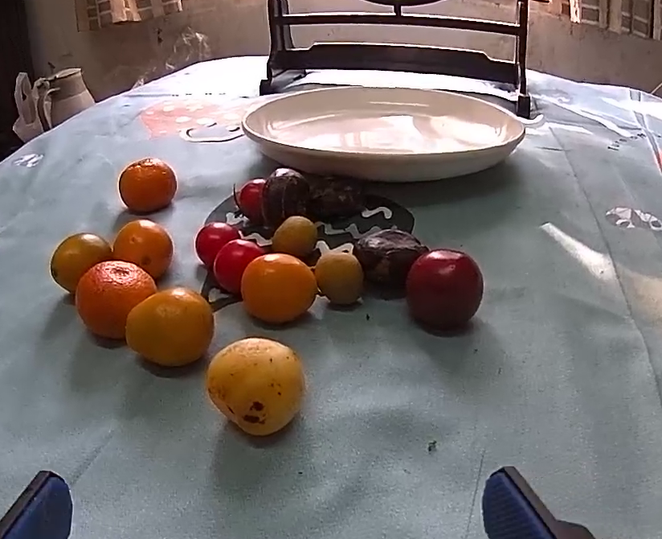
Query: Seen from the camera, which is farther off, the speckled yellow round fruit at 256,384 or the point at 226,265?
A) the speckled yellow round fruit at 256,384 B) the point at 226,265
Result: B
Query: Looking at this photo, what's the depth of the point at 543,396?
A) 0.122 m B) 0.199 m
Result: B
Query: Taking 0.12 m as the threshold, is the point at 391,275 beyond it from the camera?
A) Yes B) No
Result: A
Query: Judging by depth only, is the point at 254,174 nearer to the viewer than the point at 635,140?
A) Yes B) No
Result: A
Query: Can you tell how far the point at 499,166 is from the camera?
A) 0.250 m B) 0.150 m C) 0.689 m D) 0.415 m
Result: D
Query: depth from camera for the point at 600,142
A) 0.045 m B) 0.469 m C) 0.098 m D) 0.214 m
Result: B
